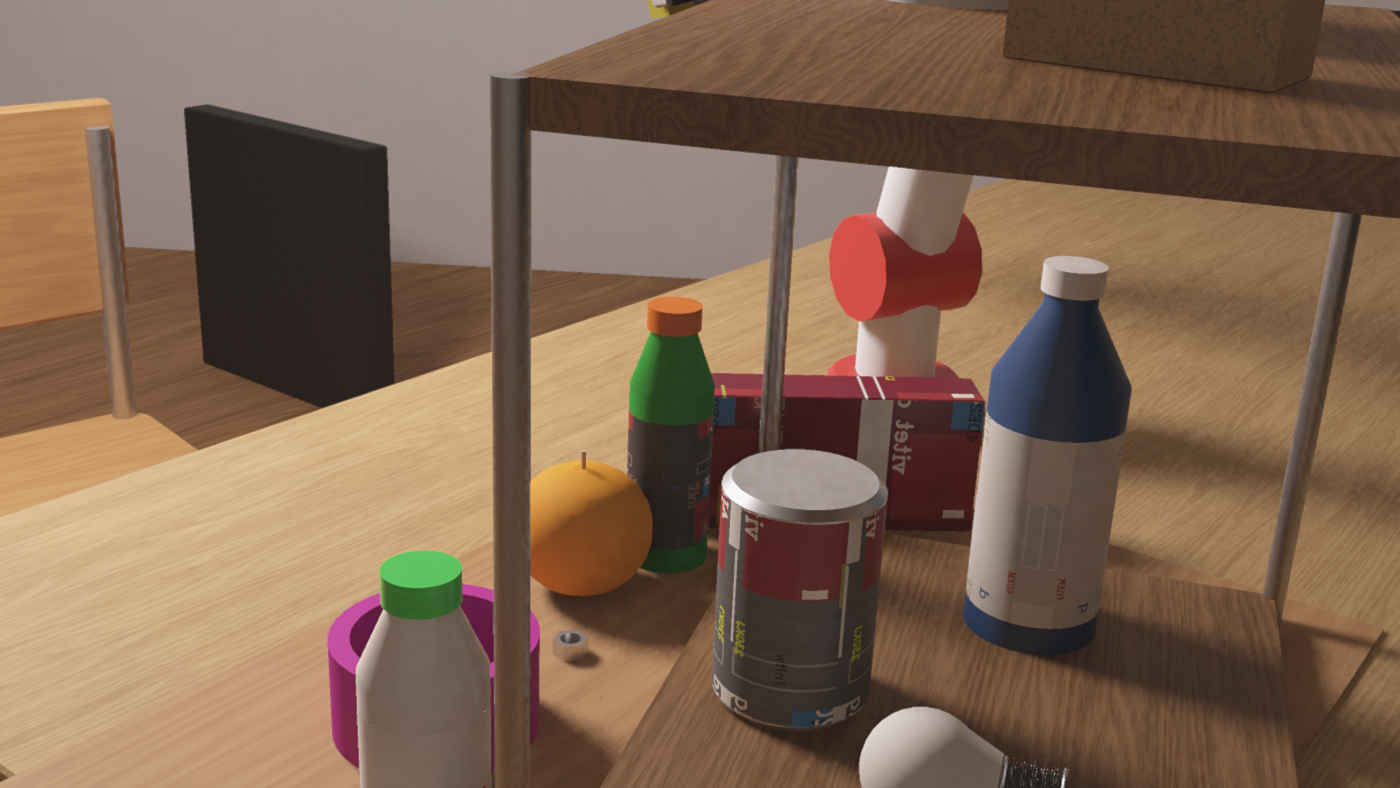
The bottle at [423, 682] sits 0.562 m from the camera.
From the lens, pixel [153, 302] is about 3.798 m away.
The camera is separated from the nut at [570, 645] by 0.774 m.
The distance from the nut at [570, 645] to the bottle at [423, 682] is 0.216 m.
